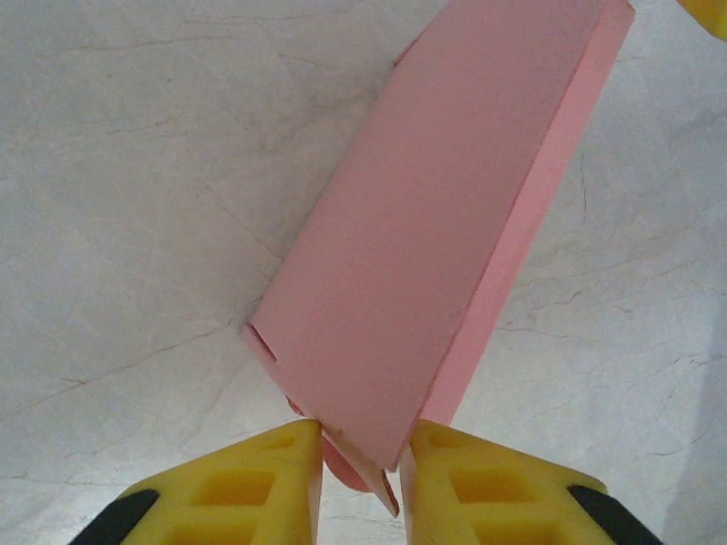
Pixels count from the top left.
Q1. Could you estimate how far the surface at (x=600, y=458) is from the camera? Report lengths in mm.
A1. 291

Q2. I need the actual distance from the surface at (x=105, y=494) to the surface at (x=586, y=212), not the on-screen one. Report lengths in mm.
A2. 292

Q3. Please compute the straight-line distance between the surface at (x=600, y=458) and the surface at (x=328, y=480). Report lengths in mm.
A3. 190

